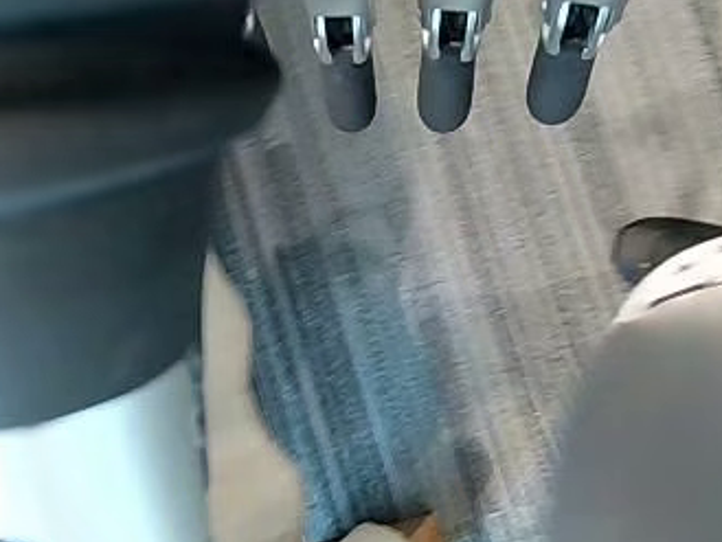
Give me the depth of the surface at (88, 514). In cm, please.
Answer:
roughly 8.5 centimetres
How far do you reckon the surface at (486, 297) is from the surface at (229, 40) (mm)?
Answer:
roughly 551 millimetres
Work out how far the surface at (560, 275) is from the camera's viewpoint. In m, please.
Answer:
roughly 0.578 metres
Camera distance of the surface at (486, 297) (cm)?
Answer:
roughly 59.7 centimetres
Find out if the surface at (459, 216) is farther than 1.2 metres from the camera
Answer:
no
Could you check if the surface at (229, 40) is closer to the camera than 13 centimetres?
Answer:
yes
